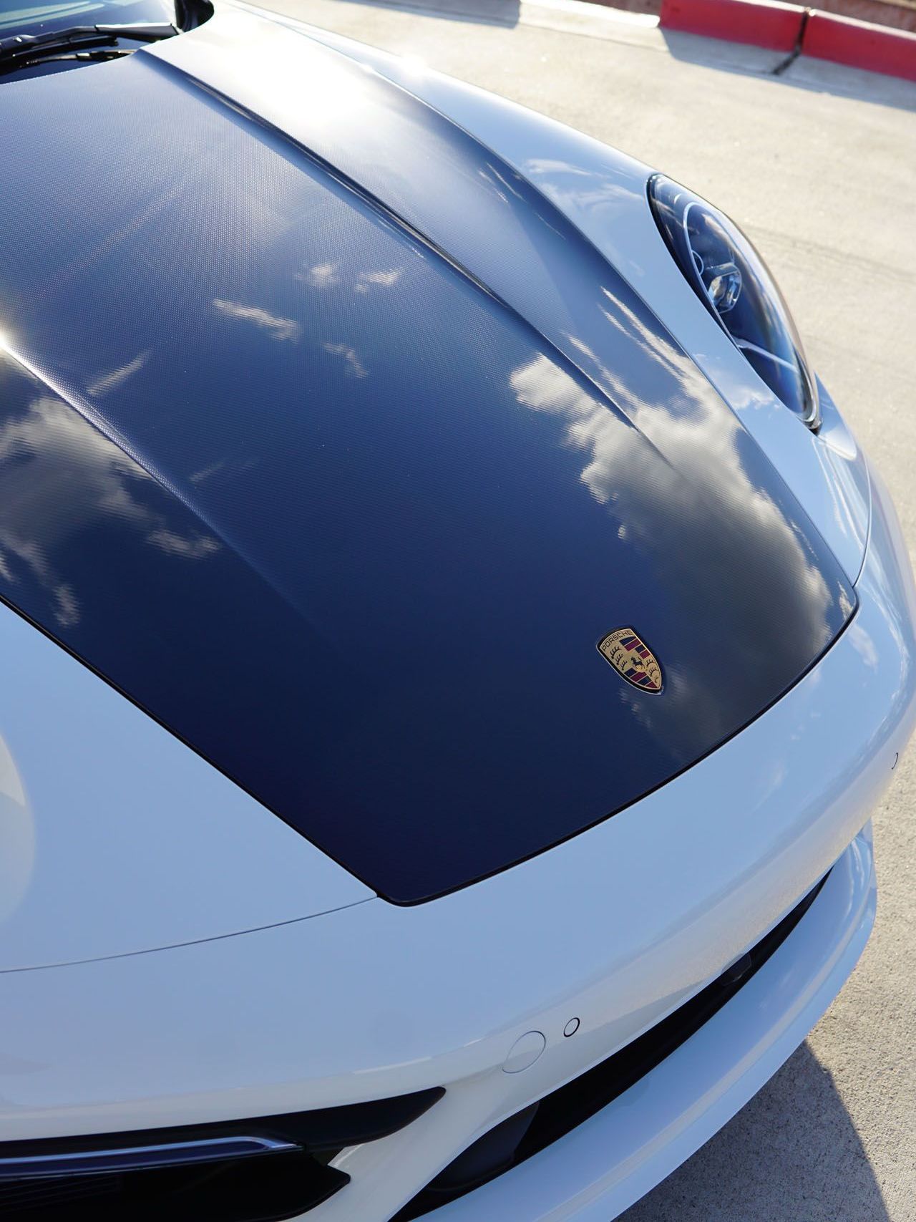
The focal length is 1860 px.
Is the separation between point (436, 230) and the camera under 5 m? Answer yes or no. yes
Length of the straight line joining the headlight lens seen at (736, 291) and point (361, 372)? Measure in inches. 20.6 in
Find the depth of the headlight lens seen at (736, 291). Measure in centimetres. 211.7 cm
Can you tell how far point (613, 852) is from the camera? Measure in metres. 1.578 m
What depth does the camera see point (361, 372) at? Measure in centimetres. 182.6 cm
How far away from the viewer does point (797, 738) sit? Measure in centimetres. 170.5 cm
